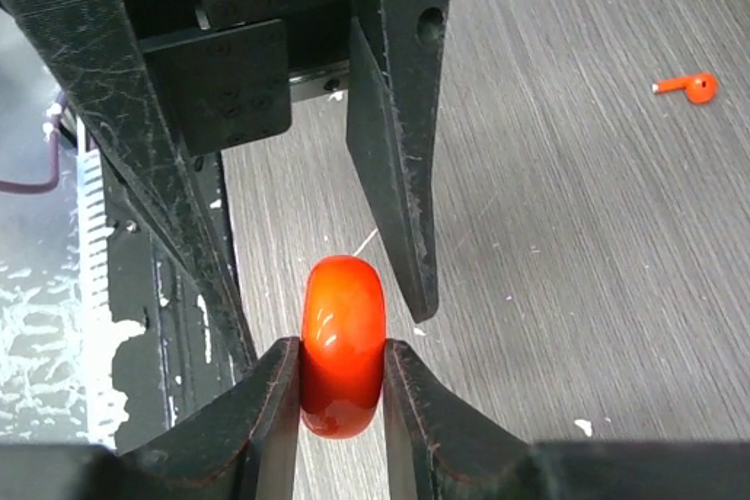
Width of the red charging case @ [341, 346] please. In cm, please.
Maybe 2.0cm.
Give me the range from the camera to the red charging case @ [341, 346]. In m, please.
Somewhere near 0.133m.
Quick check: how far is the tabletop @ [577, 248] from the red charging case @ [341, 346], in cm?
Straight line: 24.8cm.
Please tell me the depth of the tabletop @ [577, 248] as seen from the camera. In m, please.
Its depth is about 0.337m.
